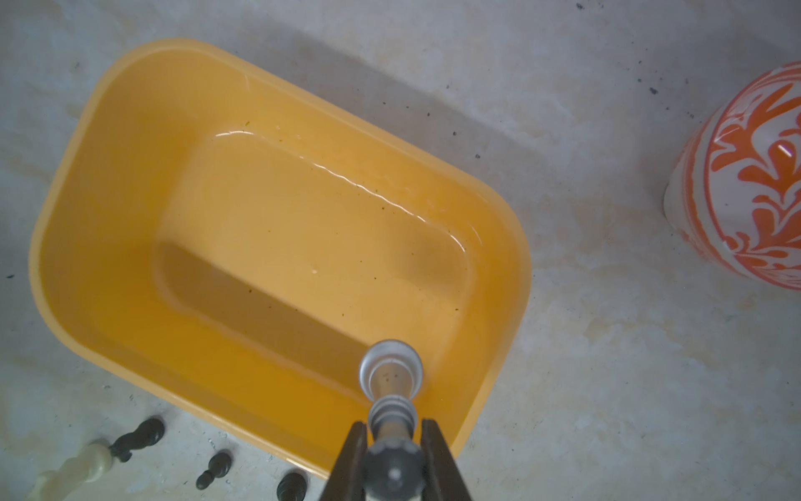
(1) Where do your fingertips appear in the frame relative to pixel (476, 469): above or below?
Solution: above
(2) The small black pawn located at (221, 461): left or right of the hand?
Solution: left
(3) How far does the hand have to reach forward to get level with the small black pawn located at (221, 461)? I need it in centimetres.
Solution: 6.0
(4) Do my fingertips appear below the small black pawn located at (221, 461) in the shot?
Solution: no
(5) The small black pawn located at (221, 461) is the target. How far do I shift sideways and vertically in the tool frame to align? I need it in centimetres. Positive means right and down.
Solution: -13.0, 12.7
